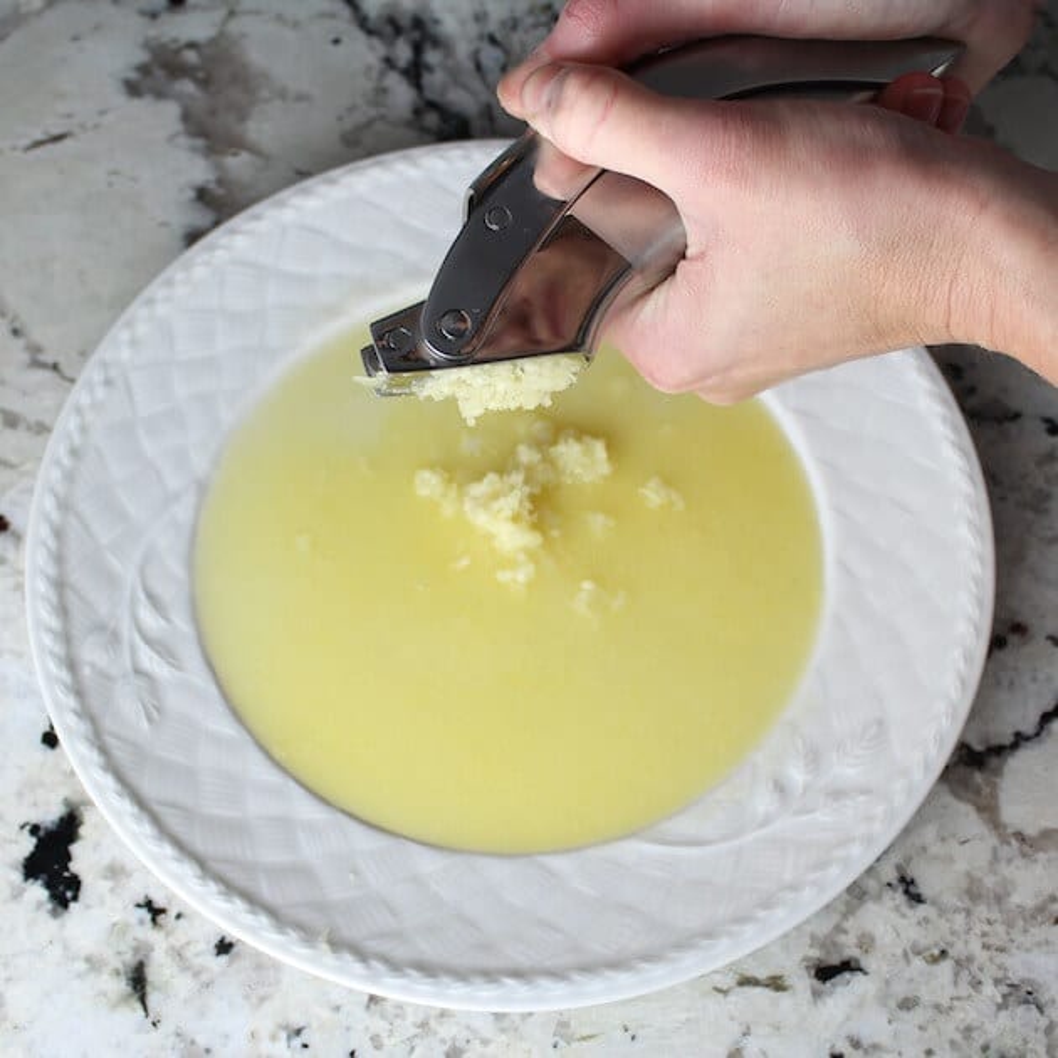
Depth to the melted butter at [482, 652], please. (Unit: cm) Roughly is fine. 52
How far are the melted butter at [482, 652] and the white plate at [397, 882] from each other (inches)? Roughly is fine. 3
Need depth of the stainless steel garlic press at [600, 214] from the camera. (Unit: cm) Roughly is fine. 47
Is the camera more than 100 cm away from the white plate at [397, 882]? no
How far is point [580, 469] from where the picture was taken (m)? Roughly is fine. 0.54
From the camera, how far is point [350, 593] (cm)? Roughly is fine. 53
